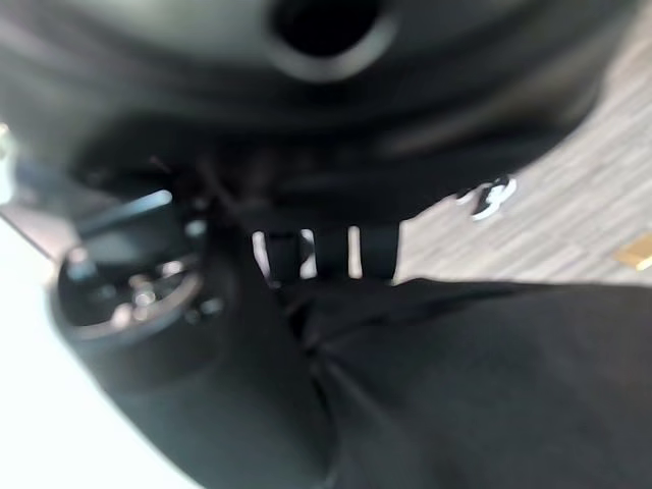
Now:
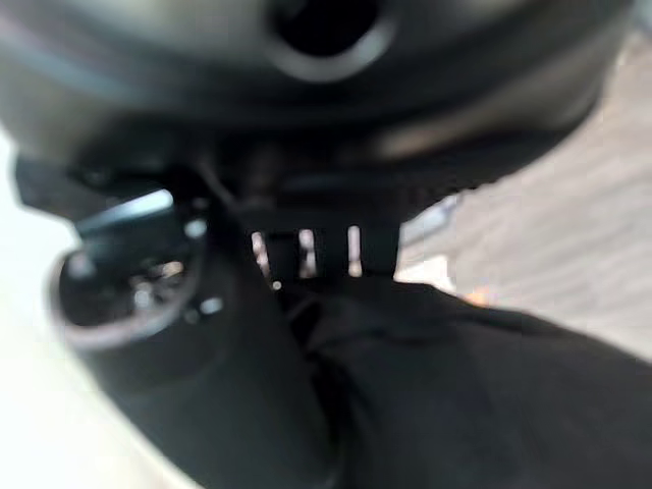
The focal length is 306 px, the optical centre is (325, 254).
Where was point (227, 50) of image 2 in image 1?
on the gripper
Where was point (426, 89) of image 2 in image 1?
on the gripper
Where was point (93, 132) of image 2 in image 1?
on the gripper
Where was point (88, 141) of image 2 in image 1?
on the gripper
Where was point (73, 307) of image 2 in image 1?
on the gripper
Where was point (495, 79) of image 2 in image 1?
on the gripper
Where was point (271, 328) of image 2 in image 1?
on the gripper
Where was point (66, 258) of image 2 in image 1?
on the gripper
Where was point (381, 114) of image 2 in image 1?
on the gripper
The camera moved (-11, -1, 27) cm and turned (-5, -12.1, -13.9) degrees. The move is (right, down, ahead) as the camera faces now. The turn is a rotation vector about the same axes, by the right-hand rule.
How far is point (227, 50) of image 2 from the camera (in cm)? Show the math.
Same point in image 1: it moves with the camera, so can't triangulate
Depth: about 4.1 cm
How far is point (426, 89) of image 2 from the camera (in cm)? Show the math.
Same point in image 1: it moves with the camera, so can't triangulate
Depth: about 4.6 cm
